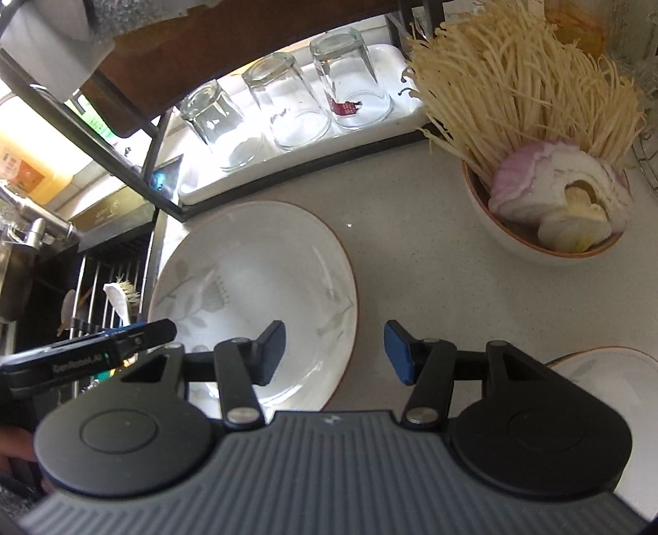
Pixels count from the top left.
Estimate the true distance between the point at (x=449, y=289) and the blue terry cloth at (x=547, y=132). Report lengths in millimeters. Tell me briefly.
There isn't a blue terry cloth in this view.

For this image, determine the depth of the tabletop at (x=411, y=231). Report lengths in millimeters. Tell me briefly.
Roughly 224 mm from the viewpoint.

